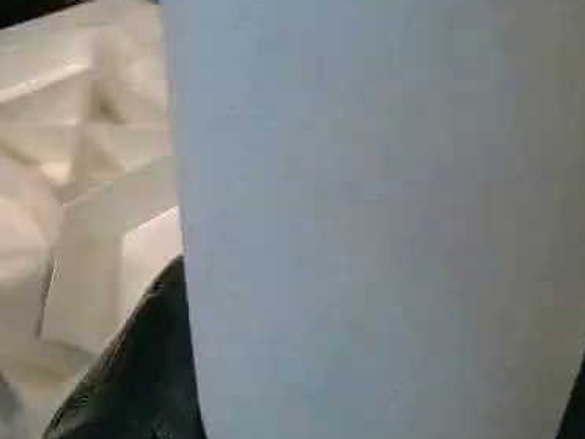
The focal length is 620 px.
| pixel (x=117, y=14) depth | 62 cm |
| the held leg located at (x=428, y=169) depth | 5 cm |
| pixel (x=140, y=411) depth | 7 cm |
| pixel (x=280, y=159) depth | 5 cm |
